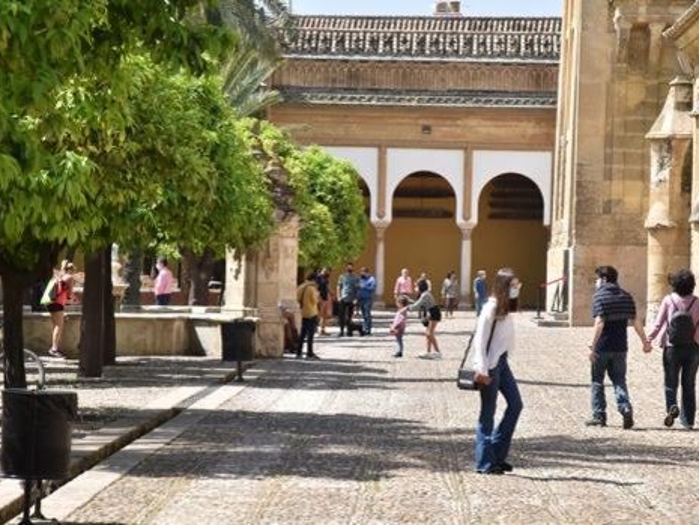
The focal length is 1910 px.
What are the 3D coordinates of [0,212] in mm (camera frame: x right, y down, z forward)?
(-1609, -229, 8866)

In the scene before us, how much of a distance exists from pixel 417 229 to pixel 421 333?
27331 millimetres

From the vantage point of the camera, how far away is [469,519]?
9.71 meters

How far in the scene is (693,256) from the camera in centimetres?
3284

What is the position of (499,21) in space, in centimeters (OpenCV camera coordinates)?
(531, -849, 6754)

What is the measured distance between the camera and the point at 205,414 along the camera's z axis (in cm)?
1693

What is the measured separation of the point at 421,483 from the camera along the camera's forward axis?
11377 mm

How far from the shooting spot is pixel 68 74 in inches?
367

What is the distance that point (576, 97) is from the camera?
44.1m

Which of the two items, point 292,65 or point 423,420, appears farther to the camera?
point 292,65

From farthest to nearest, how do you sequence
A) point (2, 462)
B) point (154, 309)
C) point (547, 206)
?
1. point (547, 206)
2. point (154, 309)
3. point (2, 462)

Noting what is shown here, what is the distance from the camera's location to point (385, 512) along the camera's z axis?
9990 millimetres

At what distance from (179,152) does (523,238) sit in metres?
53.6

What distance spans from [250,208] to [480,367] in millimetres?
12464

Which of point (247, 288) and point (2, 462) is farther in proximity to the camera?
point (247, 288)

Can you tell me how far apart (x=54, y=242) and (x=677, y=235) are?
22.5m

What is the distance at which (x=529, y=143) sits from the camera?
64.0 m

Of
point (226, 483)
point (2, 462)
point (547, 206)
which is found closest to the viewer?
point (2, 462)

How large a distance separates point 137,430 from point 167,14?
5.66m

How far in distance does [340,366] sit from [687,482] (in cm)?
1499

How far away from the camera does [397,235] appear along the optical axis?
6954cm

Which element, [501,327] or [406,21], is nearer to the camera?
[501,327]

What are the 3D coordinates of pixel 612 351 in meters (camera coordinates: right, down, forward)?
(2.14, 0.72, 15.51)
